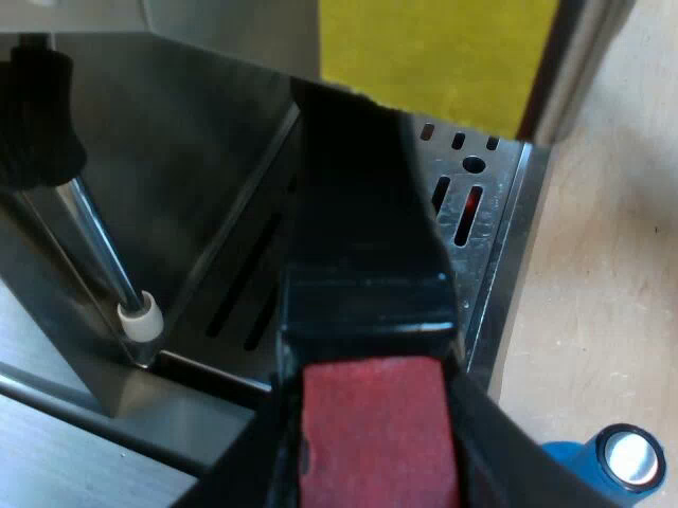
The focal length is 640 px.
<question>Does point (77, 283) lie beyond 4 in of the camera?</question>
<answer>Yes.</answer>
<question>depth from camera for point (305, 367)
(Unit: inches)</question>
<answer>3.5 in.</answer>
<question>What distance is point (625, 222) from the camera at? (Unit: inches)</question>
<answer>14.3 in.</answer>
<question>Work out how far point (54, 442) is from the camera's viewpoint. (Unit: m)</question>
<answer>0.228 m.</answer>
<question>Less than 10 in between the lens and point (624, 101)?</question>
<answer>No.</answer>
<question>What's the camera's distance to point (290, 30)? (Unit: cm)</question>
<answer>7.7 cm.</answer>
